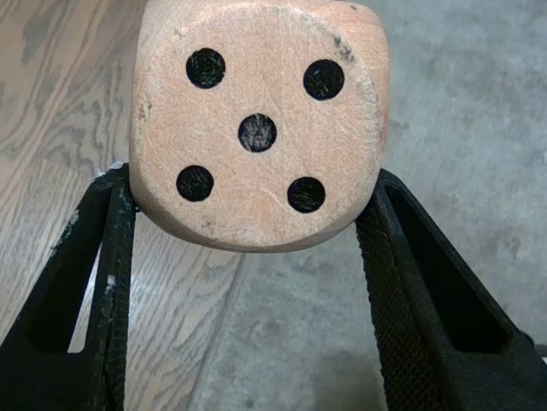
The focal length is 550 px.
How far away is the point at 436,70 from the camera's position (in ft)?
2.49

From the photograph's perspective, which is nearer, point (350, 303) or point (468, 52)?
point (350, 303)

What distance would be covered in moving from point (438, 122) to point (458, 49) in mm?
112

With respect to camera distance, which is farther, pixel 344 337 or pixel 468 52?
pixel 468 52

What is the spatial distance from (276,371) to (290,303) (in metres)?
0.08

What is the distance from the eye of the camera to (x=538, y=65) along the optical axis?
777 mm

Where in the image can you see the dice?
(257, 120)

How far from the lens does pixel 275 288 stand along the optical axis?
2.164 ft

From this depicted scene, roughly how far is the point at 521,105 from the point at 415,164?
0.17 meters

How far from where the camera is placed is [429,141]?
0.73 meters

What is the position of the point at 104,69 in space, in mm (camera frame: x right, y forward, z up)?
(-228, 713, 183)

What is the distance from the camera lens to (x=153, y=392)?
0.61 metres

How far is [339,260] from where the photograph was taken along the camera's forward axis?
67.7 centimetres

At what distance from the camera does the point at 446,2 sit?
0.79 m

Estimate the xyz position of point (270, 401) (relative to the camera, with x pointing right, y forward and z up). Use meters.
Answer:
(-0.006, 0.621, -0.219)

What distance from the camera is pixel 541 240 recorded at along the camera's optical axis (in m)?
0.71

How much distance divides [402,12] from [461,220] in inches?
11.60
